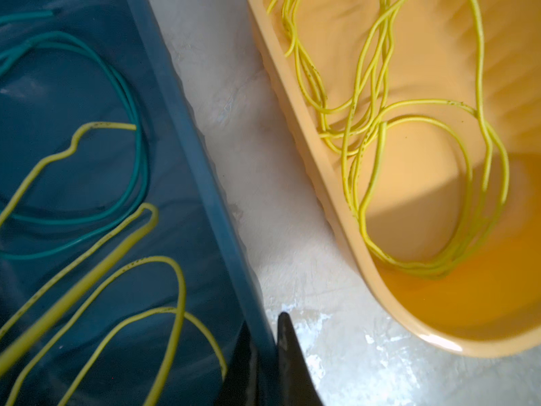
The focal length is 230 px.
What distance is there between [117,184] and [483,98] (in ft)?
0.86

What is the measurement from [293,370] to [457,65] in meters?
0.22

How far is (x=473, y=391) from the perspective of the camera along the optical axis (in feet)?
0.49

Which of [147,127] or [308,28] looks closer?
[147,127]

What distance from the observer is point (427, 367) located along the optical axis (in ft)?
0.49

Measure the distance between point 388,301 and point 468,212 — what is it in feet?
0.38

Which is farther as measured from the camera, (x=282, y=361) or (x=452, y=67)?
(x=452, y=67)

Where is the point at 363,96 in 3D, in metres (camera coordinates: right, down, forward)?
(0.067, -0.072, 0.161)

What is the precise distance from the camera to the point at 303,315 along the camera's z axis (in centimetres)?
15.2

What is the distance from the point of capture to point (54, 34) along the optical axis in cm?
15.0

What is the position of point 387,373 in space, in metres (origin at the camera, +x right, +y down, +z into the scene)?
(0.076, 0.103, 0.150)

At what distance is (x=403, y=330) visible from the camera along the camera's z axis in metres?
0.15

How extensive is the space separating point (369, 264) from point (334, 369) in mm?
98

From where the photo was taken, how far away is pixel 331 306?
6.04 inches

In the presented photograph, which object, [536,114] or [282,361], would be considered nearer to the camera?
[282,361]

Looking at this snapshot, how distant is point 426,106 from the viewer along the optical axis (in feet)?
0.54

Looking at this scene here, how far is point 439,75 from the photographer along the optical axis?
0.17m

